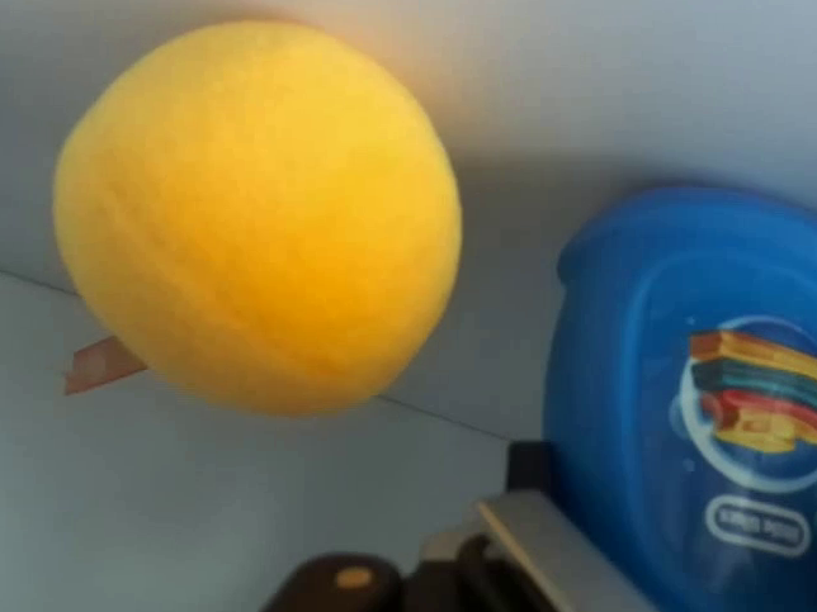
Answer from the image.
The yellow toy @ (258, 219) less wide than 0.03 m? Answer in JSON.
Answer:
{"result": false}
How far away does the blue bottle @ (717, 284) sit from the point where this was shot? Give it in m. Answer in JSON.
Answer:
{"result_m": 0.153}
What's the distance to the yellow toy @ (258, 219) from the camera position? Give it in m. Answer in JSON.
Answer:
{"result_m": 0.135}
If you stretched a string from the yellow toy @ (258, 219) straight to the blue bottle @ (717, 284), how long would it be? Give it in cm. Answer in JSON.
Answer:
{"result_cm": 7.3}
